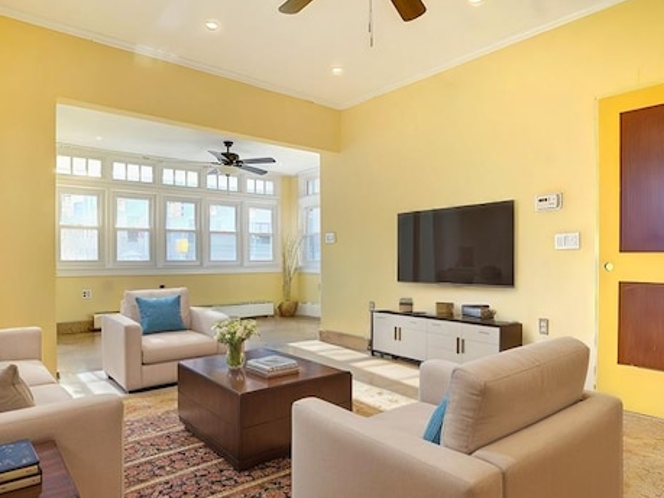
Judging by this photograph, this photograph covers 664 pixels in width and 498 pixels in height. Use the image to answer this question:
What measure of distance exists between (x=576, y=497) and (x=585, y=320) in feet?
8.76

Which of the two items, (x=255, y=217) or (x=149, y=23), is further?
(x=255, y=217)

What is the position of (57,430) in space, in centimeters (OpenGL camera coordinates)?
(-94, -62, -144)

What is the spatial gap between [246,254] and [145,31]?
17.1ft

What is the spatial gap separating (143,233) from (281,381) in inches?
227

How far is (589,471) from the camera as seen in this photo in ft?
4.85

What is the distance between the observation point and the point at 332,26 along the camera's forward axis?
12.7 feet

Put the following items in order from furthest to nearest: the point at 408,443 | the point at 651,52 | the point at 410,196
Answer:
the point at 410,196
the point at 651,52
the point at 408,443

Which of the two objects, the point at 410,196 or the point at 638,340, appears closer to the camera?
the point at 638,340

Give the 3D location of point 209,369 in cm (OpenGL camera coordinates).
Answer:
(-84, -82, -291)

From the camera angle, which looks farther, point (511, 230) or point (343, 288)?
point (343, 288)

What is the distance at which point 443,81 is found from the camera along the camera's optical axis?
4.81 m

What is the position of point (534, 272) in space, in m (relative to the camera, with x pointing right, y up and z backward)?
(1.84, -0.22, -4.07)

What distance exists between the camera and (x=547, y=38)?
398cm

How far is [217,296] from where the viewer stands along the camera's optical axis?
820cm

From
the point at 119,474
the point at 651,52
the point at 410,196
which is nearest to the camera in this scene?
the point at 119,474

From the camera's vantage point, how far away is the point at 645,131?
340 cm

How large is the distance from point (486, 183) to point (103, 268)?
599 centimetres

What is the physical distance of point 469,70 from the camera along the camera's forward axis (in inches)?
180

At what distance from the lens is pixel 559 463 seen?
4.39 feet

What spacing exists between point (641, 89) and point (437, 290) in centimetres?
250

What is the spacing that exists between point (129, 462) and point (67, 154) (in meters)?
5.90

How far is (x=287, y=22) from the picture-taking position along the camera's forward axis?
380cm
